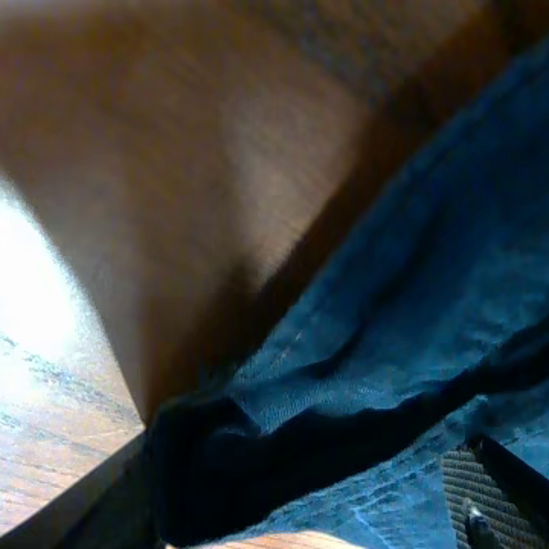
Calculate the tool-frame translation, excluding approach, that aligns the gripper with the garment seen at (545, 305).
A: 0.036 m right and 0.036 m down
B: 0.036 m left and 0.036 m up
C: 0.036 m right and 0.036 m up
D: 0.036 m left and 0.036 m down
C
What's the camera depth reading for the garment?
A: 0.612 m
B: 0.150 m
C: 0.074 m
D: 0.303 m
C
